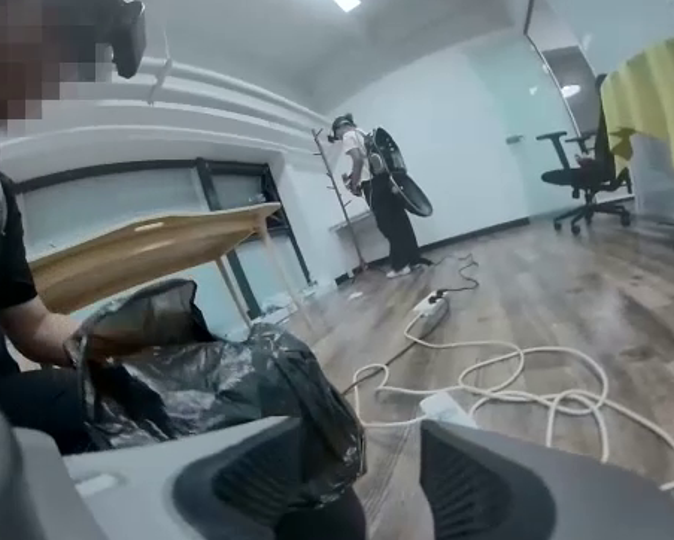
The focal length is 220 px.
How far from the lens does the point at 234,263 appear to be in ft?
7.176

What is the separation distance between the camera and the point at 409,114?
9.013ft

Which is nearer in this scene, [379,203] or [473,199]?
[379,203]

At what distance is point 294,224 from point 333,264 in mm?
720

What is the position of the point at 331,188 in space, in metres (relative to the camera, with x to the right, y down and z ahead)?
(-0.086, -1.213, 3.345)

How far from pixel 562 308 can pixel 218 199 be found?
281.6cm

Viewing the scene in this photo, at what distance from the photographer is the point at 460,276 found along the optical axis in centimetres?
122.7

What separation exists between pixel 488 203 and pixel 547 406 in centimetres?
296.1

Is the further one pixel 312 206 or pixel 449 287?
pixel 312 206

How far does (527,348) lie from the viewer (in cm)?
39.9

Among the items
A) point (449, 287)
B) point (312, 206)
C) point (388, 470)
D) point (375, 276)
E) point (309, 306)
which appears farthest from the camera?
point (312, 206)

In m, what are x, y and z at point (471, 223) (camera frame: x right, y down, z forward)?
(1.739, -0.668, 2.666)

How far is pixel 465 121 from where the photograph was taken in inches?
94.70

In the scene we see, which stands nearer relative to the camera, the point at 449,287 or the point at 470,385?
the point at 470,385

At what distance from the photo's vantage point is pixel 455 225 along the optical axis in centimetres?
278.3

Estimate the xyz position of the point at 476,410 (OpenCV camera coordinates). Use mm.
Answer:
(249, 245, 304)

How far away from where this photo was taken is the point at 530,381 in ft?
1.003

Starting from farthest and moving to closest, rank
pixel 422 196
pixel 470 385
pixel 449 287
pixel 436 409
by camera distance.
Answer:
pixel 422 196
pixel 449 287
pixel 470 385
pixel 436 409

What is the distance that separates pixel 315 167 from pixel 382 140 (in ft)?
5.280

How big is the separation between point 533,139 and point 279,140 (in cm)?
307.8

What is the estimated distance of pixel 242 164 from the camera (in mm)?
2551

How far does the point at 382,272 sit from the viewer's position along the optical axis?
259.8cm

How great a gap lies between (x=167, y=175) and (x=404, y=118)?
2.873 m
